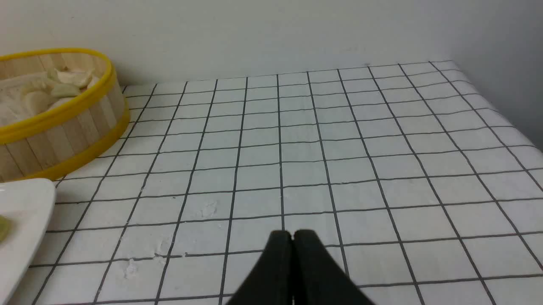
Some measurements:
Question: Can you estimate how far point (77,47) is from point (10,69)? Use m.
Answer: 0.095

Question: So how far away from us is point (96,48) in this picture? Use m.
Answer: 0.564

Question: Tell me how far into the scene point (443,29) sits, measured from the camera. Use m.
Answer: 0.568

